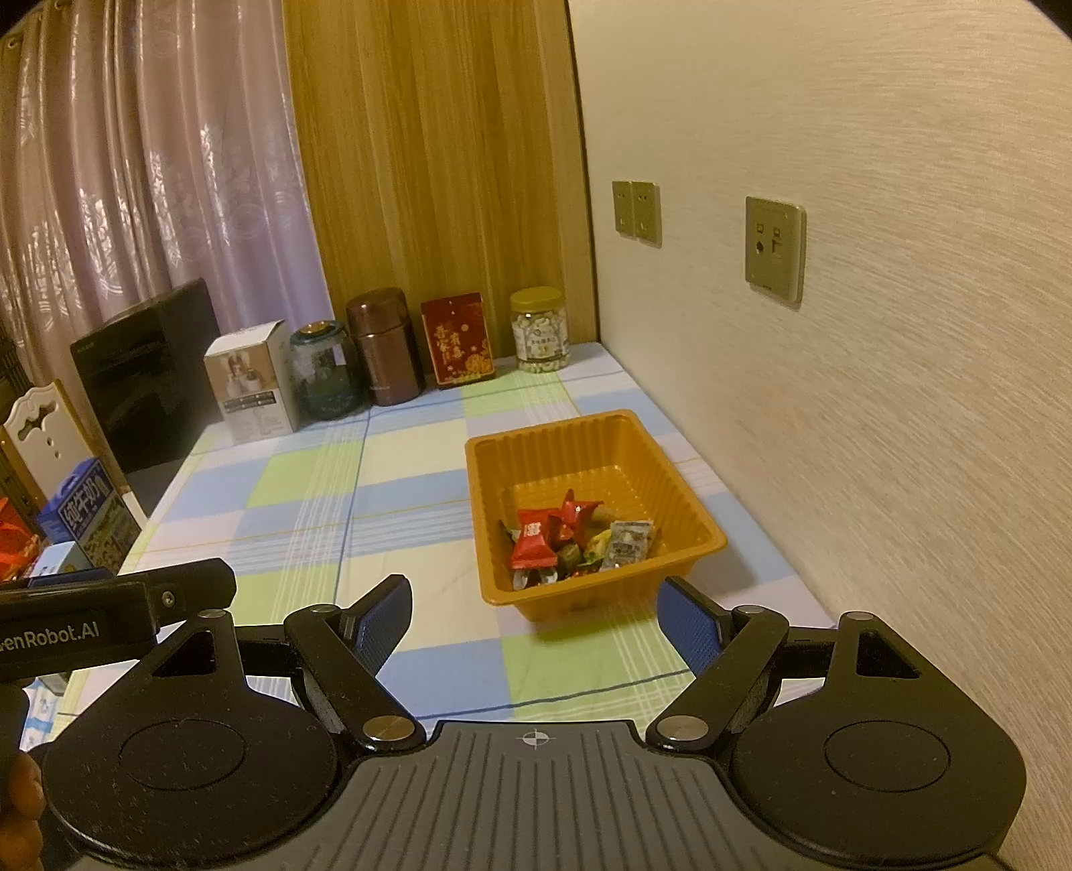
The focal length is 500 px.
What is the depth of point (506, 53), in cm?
66.5
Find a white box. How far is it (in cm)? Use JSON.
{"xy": [247, 364], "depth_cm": 75.1}
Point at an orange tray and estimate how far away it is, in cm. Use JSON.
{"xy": [604, 455], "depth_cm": 63.4}
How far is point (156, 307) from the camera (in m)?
0.819
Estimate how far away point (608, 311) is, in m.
0.916
